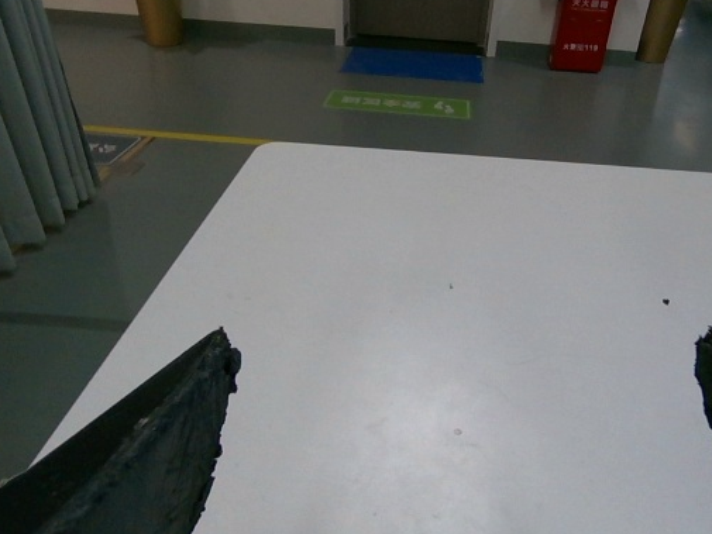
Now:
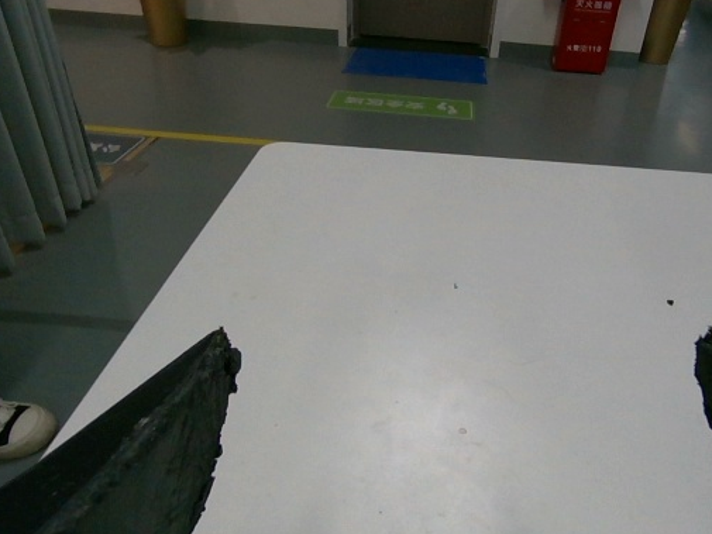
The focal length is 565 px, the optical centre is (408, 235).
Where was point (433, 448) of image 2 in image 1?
[428, 449]
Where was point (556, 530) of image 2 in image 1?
[551, 531]
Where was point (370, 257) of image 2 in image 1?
[365, 257]
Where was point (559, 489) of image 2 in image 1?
[554, 490]
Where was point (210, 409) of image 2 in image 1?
on the gripper
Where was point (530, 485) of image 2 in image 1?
[526, 486]
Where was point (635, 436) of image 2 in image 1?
[630, 436]
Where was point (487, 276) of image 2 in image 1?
[483, 276]
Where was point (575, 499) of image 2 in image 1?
[571, 500]
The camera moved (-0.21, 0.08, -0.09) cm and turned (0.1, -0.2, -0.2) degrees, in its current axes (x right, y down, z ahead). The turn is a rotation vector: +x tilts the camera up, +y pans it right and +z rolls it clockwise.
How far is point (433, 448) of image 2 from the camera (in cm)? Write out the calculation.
Same point in image 1: (428, 449)
Lens distortion: small
With the camera's turn undone = (428, 449) rotated by (-0.1, 0.2, 0.2) degrees = (429, 450)
Parallax in x = 429 - 433 = -4 px, too small to triangulate
Depth by eye: about 33.9 cm
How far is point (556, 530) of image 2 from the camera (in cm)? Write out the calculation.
Same point in image 1: (551, 531)
Lens distortion: small
With the camera's turn undone = (551, 531) rotated by (-0.1, 0.2, 0.2) degrees = (552, 533)
Parallax in x = 552 - 556 = -4 px, too small to triangulate
Depth by eye: about 29.7 cm
